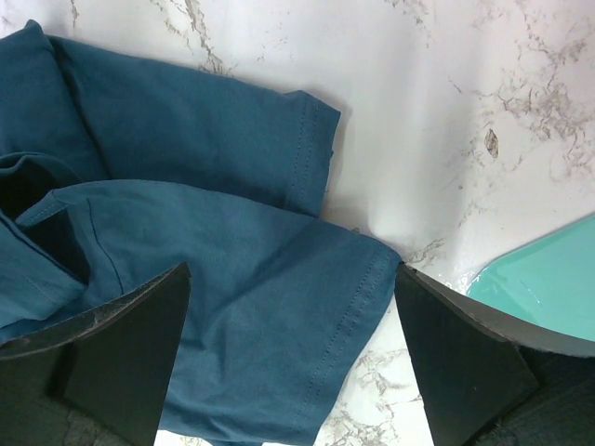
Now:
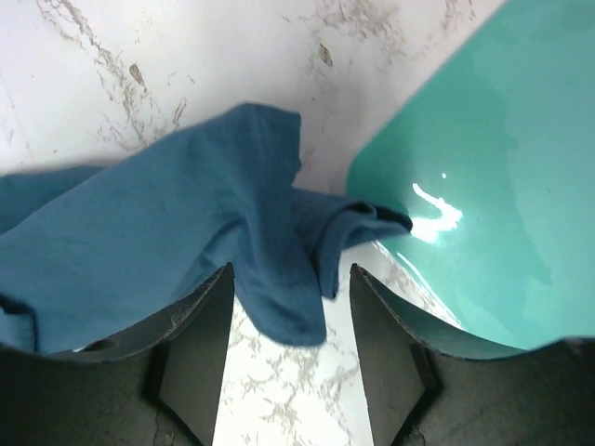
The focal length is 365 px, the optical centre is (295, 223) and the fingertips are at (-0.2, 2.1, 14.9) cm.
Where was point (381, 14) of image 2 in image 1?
[578, 117]
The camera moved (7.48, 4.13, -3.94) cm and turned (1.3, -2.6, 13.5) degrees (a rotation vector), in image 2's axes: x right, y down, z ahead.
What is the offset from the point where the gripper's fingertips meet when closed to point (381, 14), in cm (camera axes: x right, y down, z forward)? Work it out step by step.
Match in image 1: (578, 117)
Lens distortion: small
With the camera's turn undone = (578, 117) rotated by (-1.3, 2.6, -13.5) degrees = (570, 56)
Shift in x = 570 - 381 = 189 px
Pixels from centre = 570 - 295 = 275 px
Depth = (focal length × move right - pixels from centre × move ahead) / shift = (365 × 7.48 - 275 × (-3.94)) / 189 = (2730.2 - (-1083.5)) / 189 = 3813.7 / 189 = 20.2 cm
Right of the camera ≈ 4.8 cm
Down from the camera ≈ -11.8 cm
Offset = (right, down, depth) - fingertips = (4.8, -11.8, 20.2) - (-0.2, 2.1, 14.9) = (5.0, -13.9, 5.3) cm
Between the fingers? no
